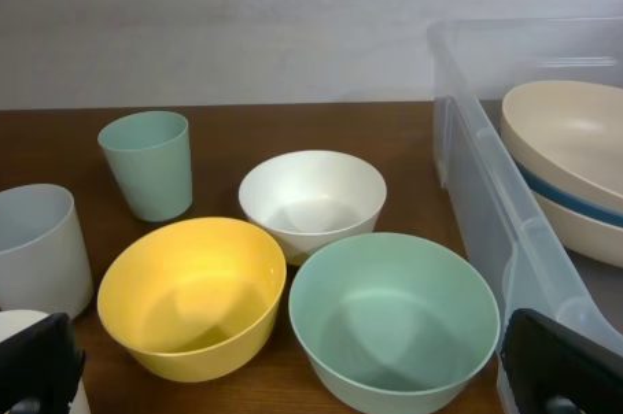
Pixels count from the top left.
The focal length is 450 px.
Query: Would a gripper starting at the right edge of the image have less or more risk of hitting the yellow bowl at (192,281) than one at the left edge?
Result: less
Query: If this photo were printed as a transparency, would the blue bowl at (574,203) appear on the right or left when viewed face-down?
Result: left
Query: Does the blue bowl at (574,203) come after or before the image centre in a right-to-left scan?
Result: before
